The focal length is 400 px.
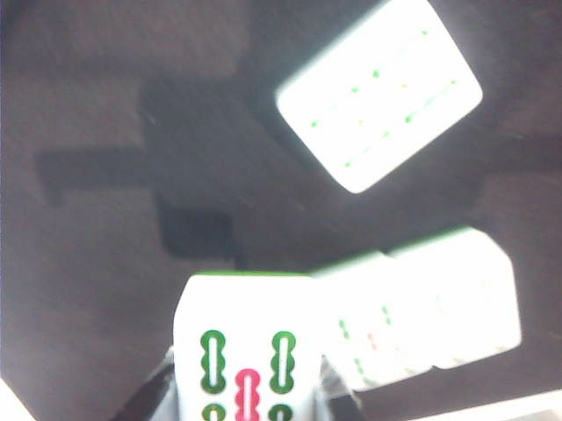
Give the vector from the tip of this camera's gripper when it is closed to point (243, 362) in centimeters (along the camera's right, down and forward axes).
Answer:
(-0.1, -0.2, -0.1)

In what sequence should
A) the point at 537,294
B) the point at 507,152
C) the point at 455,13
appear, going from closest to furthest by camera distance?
the point at 455,13
the point at 507,152
the point at 537,294

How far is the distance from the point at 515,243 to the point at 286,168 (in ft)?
0.315

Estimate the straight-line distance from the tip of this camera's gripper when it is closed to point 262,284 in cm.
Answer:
2.1

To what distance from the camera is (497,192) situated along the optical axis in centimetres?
14.7

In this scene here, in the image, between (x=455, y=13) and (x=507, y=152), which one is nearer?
(x=455, y=13)

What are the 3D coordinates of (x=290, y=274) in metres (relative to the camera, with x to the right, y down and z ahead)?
(0.000, 0.016, 0.101)

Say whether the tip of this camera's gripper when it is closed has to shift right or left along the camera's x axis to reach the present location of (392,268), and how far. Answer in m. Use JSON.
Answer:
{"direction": "right", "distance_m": 0.047}

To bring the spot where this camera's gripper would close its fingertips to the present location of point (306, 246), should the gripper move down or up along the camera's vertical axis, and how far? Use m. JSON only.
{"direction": "up", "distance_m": 0.025}

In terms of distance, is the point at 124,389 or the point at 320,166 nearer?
the point at 320,166

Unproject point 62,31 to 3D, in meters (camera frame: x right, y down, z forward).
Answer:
(-0.066, -0.053, 0.116)

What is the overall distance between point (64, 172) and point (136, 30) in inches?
2.12

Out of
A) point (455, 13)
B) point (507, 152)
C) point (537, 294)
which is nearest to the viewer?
point (455, 13)

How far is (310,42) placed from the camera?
12.2cm

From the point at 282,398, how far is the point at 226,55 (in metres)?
0.098

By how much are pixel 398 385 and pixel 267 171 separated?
5.13 inches

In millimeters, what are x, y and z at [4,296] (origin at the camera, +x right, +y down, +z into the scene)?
(-111, 34, 157)

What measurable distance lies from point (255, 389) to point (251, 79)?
0.295ft

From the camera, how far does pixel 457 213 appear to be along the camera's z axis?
5.92 inches

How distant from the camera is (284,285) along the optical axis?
0.316 ft

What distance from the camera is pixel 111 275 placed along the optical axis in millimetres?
156

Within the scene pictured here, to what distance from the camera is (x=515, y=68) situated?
0.128 m

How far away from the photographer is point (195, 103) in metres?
0.128

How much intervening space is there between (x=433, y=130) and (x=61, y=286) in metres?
0.147

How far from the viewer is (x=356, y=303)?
5.52 inches

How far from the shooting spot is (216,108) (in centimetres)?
12.9

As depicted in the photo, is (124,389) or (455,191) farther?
(124,389)
